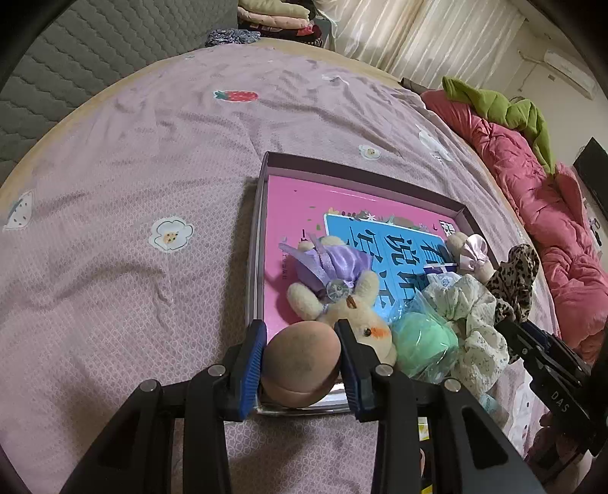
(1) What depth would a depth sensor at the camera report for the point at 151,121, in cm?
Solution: About 22.1 centimetres
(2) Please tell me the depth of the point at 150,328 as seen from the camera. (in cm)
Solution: About 12.8 centimetres
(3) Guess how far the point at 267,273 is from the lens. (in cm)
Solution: About 17.2 centimetres
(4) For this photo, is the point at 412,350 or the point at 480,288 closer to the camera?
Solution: The point at 412,350
